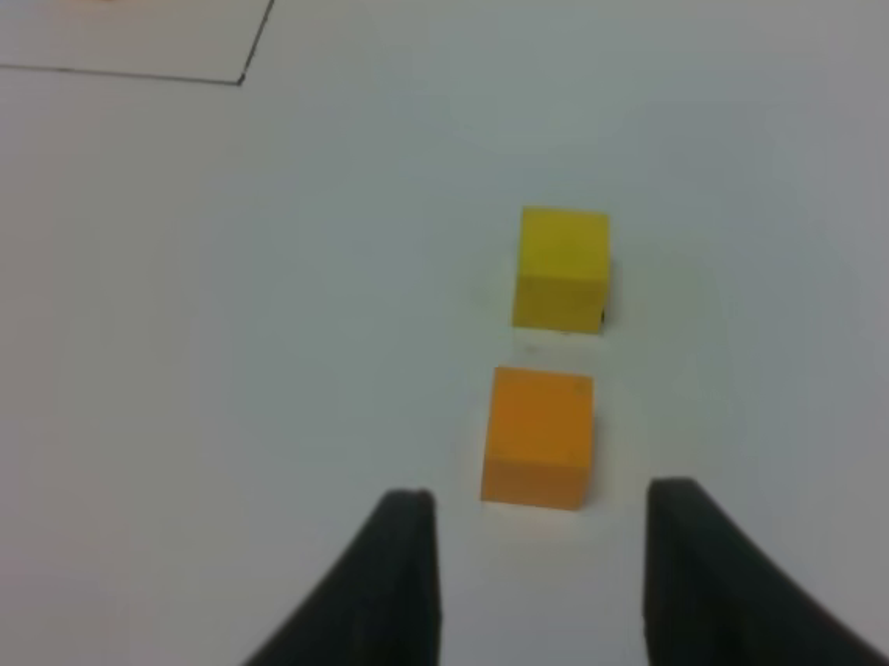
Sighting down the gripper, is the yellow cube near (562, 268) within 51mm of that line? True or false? False
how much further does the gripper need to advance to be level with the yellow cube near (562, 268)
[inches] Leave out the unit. 11
